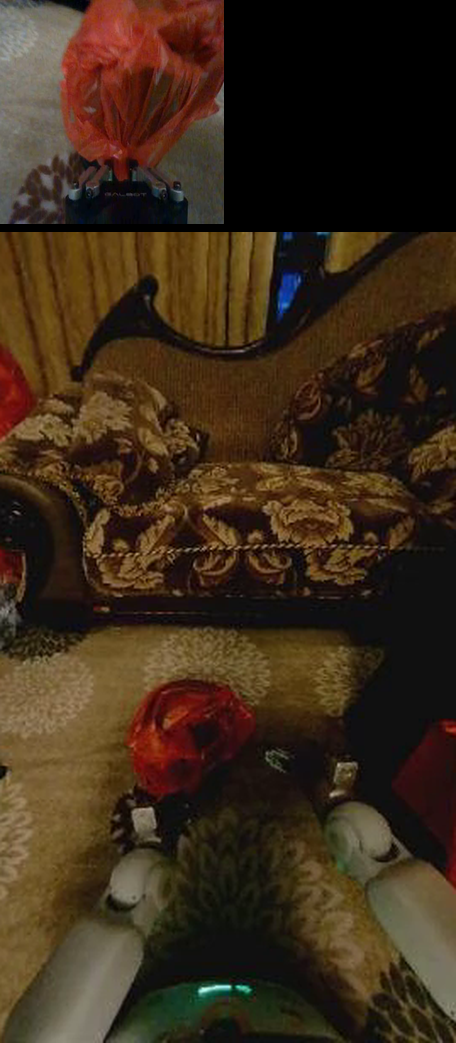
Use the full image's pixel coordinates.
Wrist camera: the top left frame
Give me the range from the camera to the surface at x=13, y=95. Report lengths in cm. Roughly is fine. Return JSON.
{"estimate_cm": 43}
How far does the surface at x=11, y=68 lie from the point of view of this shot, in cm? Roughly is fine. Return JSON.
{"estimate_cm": 48}
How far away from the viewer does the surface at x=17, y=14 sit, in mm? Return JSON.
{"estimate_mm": 643}
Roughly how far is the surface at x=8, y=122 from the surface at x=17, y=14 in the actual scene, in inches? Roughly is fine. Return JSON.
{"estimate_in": 17}
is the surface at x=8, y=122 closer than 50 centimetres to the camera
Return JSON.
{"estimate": true}
